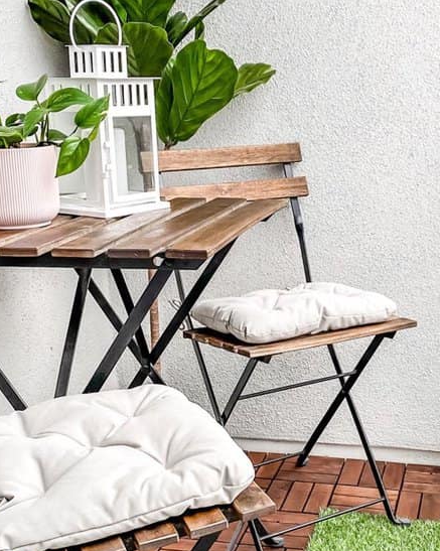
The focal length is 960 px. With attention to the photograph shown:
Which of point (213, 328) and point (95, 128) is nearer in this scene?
point (95, 128)

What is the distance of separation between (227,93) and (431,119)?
0.66 meters

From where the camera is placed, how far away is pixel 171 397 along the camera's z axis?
1.88 meters

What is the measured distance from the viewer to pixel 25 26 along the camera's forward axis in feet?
9.50

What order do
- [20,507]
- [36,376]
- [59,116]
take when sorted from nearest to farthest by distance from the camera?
[20,507]
[59,116]
[36,376]

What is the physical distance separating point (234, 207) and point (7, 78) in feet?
2.51

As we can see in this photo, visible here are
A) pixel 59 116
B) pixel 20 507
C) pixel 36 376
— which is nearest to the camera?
pixel 20 507

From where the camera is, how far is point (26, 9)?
290 cm

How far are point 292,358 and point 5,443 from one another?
166 cm

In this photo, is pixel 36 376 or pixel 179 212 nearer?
pixel 179 212

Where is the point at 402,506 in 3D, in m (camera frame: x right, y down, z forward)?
(0.55, 0.70, 2.85)

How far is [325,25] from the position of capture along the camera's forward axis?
10.0ft

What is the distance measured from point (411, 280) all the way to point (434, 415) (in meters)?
0.46

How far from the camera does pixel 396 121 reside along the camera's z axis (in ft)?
9.91

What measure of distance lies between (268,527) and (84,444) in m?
1.16

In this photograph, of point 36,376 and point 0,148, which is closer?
point 0,148

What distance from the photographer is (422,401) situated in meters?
3.13

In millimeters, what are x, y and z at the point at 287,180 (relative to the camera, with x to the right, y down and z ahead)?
(208, -290, 2973)

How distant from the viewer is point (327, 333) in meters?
2.51

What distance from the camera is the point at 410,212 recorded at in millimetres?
3050

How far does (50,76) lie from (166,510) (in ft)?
6.34

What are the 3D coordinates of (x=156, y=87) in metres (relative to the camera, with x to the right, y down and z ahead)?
(-0.18, -0.55, 2.87)

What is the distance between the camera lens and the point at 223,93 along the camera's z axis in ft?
9.22
